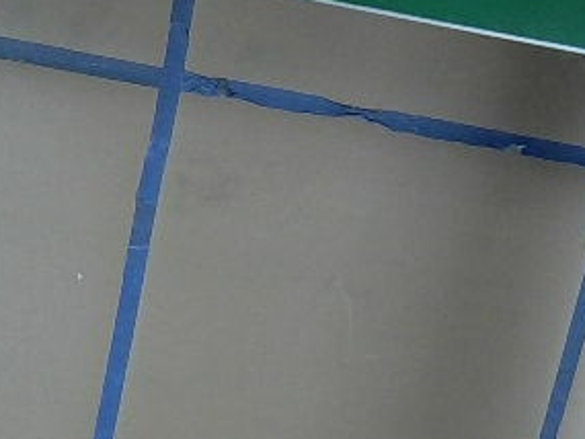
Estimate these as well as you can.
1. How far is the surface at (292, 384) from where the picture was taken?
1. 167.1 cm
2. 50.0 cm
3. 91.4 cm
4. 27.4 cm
2
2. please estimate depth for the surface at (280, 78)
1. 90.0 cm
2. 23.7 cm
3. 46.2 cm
3
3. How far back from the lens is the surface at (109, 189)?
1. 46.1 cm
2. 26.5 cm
1
